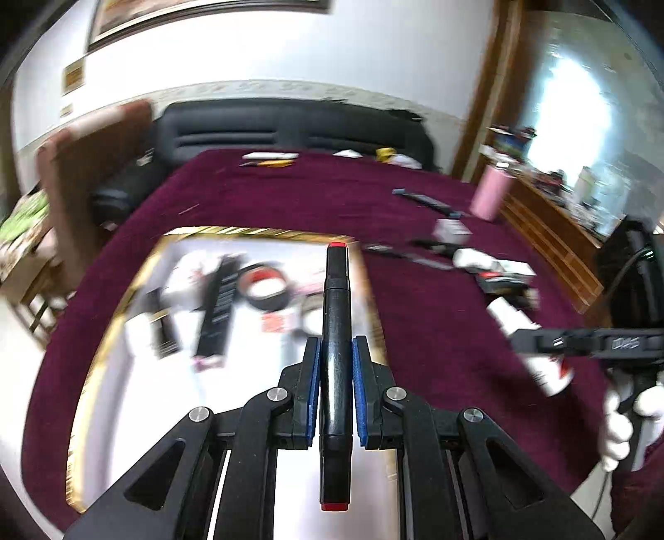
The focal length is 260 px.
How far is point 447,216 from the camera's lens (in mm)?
510

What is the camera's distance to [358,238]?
1.249ft

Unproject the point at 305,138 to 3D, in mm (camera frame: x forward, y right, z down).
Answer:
(1277, -160, -808)

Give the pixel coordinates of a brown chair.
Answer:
(83, 166)

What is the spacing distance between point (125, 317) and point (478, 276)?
44.1cm

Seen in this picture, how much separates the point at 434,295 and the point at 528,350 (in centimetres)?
19.0

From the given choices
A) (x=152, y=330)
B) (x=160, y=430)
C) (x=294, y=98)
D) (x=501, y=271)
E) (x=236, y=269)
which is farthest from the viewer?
(x=294, y=98)

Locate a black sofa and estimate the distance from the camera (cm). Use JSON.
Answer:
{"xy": [290, 128], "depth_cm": 123.6}

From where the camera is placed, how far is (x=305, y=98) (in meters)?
1.319

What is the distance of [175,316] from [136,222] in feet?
0.798

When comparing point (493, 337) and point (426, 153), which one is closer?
point (493, 337)

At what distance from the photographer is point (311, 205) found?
0.433 metres

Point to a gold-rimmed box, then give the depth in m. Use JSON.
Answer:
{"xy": [257, 232], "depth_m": 0.286}

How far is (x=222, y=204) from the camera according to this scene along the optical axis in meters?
0.392

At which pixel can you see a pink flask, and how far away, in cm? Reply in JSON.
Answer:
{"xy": [491, 195], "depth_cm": 50.6}

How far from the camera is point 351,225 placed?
0.406 metres

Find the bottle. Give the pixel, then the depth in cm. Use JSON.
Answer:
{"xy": [508, 315], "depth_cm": 27.8}

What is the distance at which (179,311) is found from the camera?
0.699 feet

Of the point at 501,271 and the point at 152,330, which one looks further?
the point at 501,271

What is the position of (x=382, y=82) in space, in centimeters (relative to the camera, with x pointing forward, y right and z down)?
(127.6, 32.2, -131.0)

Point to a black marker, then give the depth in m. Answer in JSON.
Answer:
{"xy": [336, 299], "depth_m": 0.132}

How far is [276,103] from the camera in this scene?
1.177 metres

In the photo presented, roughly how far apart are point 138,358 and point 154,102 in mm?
1866
